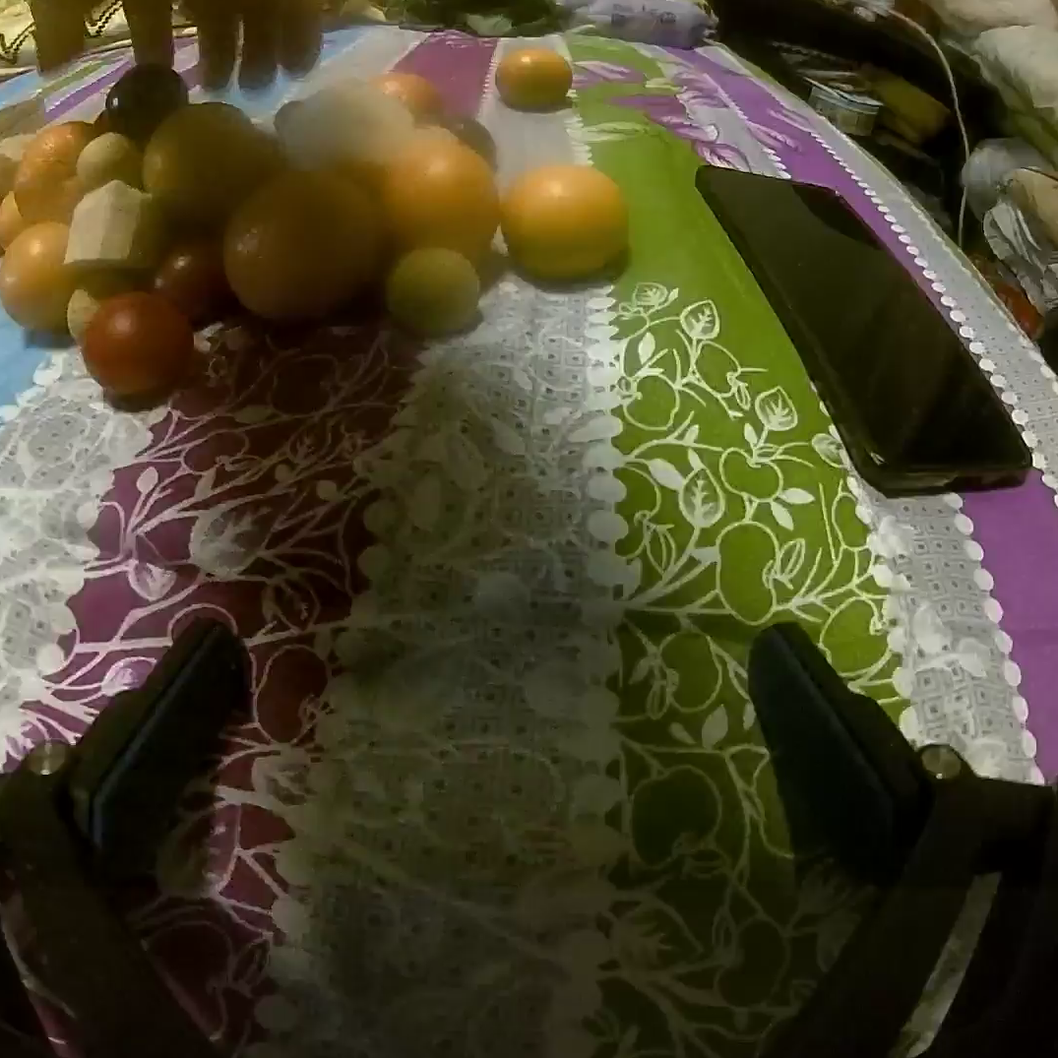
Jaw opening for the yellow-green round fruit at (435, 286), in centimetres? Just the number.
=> 2.4
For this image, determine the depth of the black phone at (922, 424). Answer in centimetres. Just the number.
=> 13.6
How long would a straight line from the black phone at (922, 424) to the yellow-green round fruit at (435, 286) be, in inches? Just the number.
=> 5.5
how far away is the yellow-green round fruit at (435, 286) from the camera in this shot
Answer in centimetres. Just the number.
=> 14.9
